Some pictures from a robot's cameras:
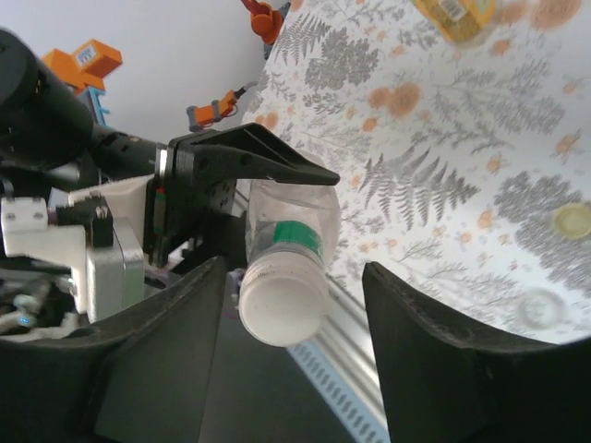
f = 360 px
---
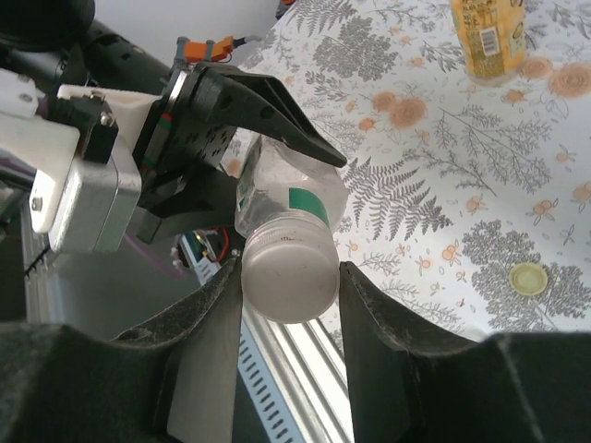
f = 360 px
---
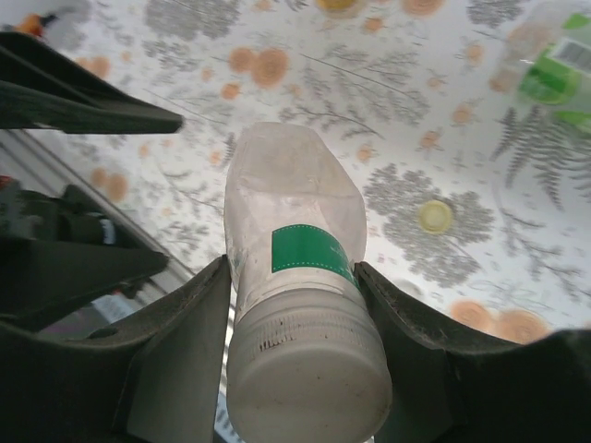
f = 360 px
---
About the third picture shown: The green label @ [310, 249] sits 11 cm from the camera.
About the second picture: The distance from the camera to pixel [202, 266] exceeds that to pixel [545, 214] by 23 cm.
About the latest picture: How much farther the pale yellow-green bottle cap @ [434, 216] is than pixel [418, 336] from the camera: 26 cm.
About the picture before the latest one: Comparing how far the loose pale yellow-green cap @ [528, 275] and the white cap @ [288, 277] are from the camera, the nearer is the white cap.
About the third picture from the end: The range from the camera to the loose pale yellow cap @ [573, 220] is 32 cm.
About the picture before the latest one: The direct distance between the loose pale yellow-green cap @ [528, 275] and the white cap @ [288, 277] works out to 30 cm.
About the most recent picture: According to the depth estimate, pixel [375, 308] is 11 cm from the camera.
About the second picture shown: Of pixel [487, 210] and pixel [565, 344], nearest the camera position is pixel [565, 344].
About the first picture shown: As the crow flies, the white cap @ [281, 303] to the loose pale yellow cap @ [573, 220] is 30 cm.
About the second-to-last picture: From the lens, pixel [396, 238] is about 42 cm away.
